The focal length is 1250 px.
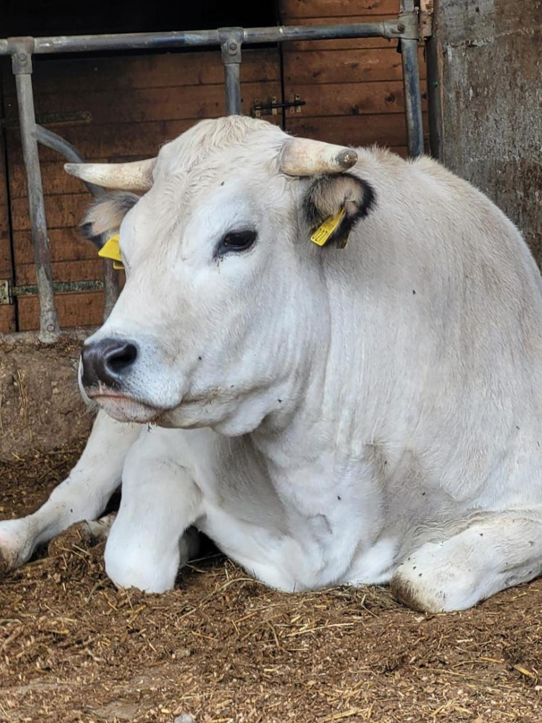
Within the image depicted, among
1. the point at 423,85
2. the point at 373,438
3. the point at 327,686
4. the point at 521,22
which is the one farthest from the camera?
the point at 423,85

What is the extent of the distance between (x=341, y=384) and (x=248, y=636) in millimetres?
896

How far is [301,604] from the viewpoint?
427cm

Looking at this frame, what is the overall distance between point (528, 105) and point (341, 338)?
8.36 ft

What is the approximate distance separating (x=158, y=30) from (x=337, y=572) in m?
7.18

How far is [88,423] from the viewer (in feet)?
22.1

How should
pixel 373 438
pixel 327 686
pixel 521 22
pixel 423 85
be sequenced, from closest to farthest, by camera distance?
pixel 327 686 < pixel 373 438 < pixel 521 22 < pixel 423 85

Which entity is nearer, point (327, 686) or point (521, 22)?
point (327, 686)

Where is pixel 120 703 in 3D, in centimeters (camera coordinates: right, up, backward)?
(-44, -99, -361)

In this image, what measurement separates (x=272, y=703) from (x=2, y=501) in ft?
9.64

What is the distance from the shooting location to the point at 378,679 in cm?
354

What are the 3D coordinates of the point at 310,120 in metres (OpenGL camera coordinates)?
(0.32, 1.95, -10.11)

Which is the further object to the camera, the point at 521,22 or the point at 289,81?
the point at 289,81

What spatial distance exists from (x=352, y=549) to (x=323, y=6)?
255 inches

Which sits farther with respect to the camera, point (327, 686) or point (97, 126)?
point (97, 126)

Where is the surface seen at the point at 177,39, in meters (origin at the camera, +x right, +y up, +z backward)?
(-0.49, 1.67, -6.49)

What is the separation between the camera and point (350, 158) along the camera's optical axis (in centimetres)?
380

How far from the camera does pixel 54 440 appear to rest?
6.71 metres

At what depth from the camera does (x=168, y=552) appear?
4.58 metres

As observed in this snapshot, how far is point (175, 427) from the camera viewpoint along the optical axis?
3858 mm

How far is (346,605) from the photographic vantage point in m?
4.25

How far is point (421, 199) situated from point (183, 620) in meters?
1.76

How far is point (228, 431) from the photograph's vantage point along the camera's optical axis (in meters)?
4.01
